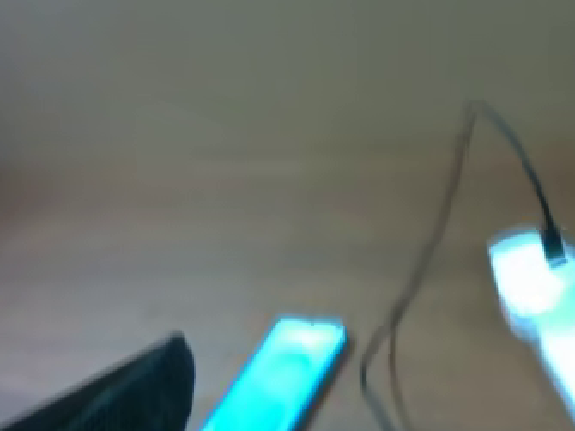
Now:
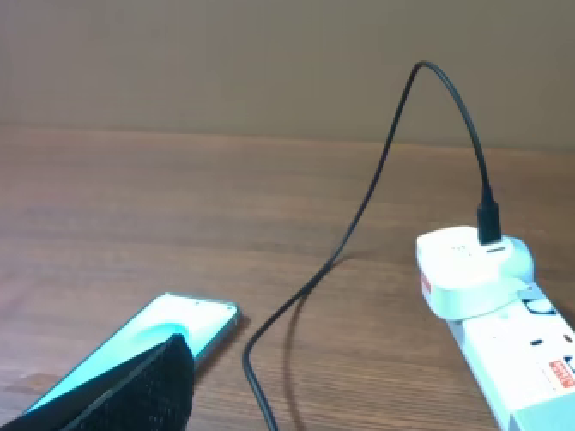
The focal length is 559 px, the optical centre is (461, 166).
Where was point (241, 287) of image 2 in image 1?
[342, 306]
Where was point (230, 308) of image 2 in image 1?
[339, 328]
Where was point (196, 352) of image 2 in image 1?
[318, 375]
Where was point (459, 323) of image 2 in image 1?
[535, 332]
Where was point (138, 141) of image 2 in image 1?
[230, 168]
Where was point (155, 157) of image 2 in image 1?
[248, 183]
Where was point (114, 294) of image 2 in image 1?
[241, 320]
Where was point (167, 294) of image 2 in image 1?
[284, 319]
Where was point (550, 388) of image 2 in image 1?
out of view
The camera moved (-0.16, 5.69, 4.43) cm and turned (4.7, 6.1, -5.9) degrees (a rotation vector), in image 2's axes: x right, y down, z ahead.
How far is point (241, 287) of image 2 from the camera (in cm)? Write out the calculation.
Same point in image 1: (342, 306)
Lens distortion: small
With the camera's turn undone = (342, 306) rotated by (-4.7, -6.1, 5.9) degrees = (257, 344)
Disparity in y = 344 − 287 = 57 px
Pixels from centre = 344 − 166 = 178 px
Depth = (focal length × move down − pixels from centre × move ahead) ÷ disparity = (559 × 5.69 − 178 × 4.43) ÷ 57 = (3180.71 − 788.54) ÷ 57 = 2392.17 ÷ 57 = 42.0 cm
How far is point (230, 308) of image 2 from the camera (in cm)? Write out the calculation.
Same point in image 1: (339, 328)
Lens distortion: small
With the camera's turn undone = (339, 328) rotated by (-4.7, -6.1, 5.9) degrees = (251, 368)
Disparity in y = 368 − 308 = 60 px
Pixels from centre = 368 − 166 = 202 px
Depth = (focal length × move down − pixels from centre × move ahead) ÷ disparity = (559 × 5.69 − 202 × 4.43) ÷ 60 = (3180.71 − 894.86) ÷ 60 = 2285.85 ÷ 60 = 38.1 cm
